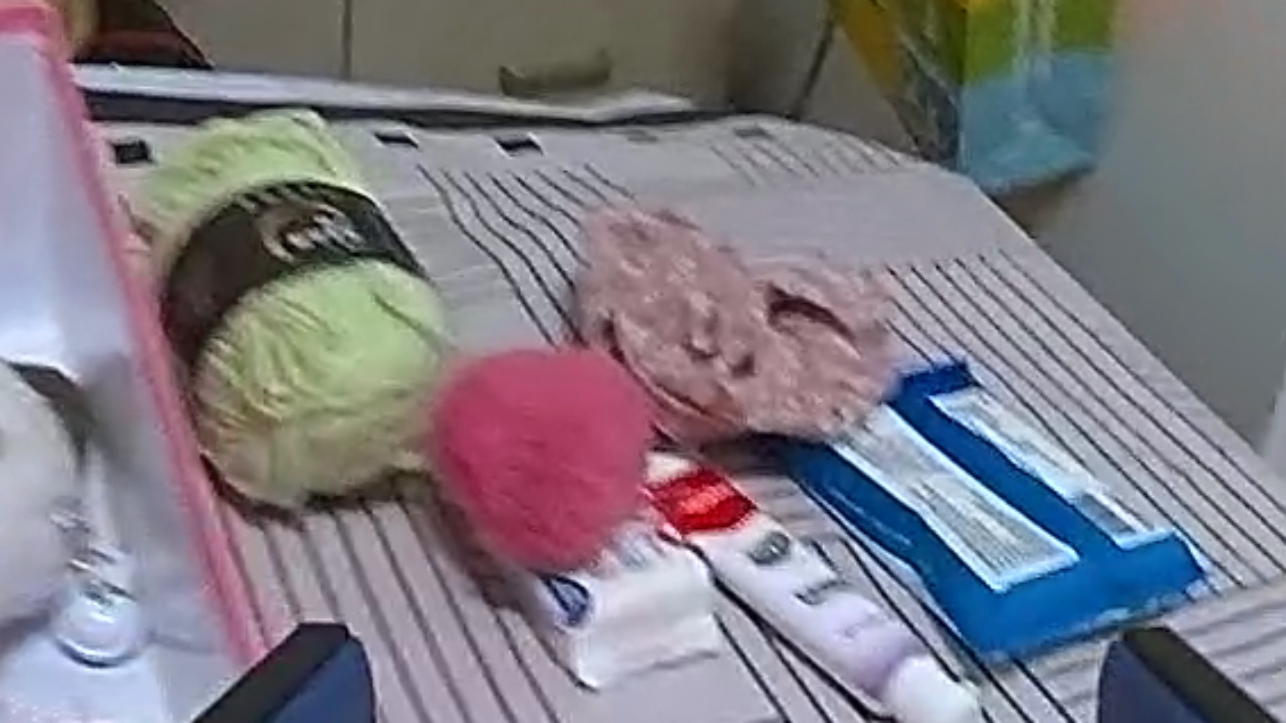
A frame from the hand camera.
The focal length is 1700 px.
If the dusty pink fluffy scrunchie tows the fluffy pink pompom behind it, which way is the pair heading in the image, right or left?
1) left
2) right
=> 2
Which side edge of the image is the dusty pink fluffy scrunchie not nearer to than the green yarn skein, right or left?
1) left
2) right
=> 1
Tap the green yarn skein on its left side, camera view. Does the green yarn skein end up closer or farther, relative to the fluffy pink pompom?
1) closer
2) farther
=> 1
